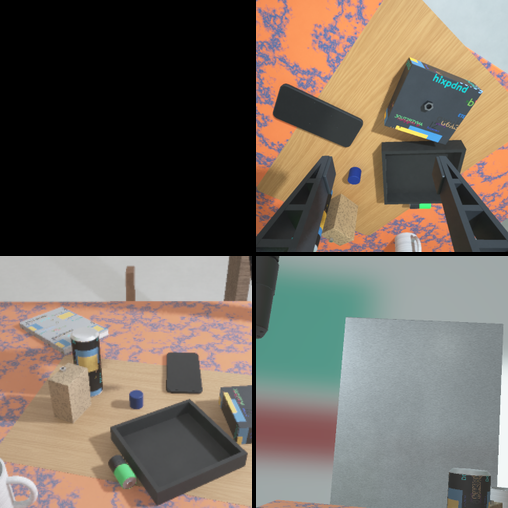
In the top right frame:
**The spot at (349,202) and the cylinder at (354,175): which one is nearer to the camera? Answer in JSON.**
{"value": "cylinder at (354,175)"}

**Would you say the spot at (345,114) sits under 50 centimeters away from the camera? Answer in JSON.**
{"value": true}

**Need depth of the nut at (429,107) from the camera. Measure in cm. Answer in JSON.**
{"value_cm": 29.0}

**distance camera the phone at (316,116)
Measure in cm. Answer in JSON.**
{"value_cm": 33.9}

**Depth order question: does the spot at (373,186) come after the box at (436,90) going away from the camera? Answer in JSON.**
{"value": true}

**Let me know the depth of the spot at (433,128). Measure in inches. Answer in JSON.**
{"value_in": 12.4}

